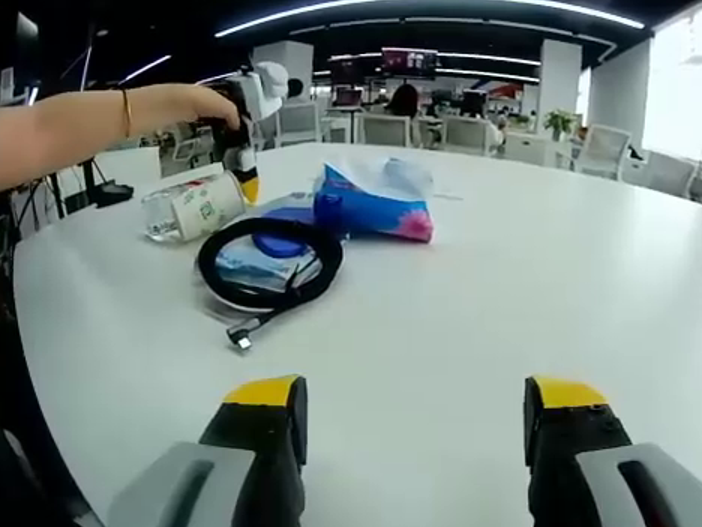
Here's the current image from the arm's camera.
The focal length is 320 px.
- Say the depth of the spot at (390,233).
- 35.1 centimeters
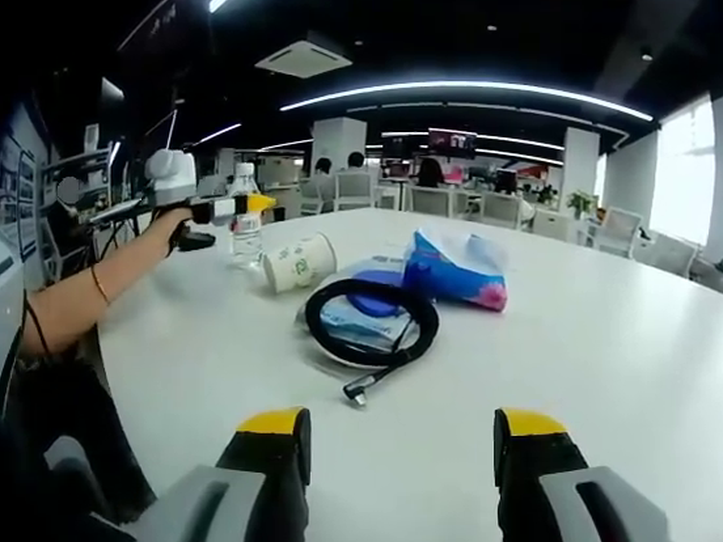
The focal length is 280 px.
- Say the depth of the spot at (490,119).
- 409.9 centimeters
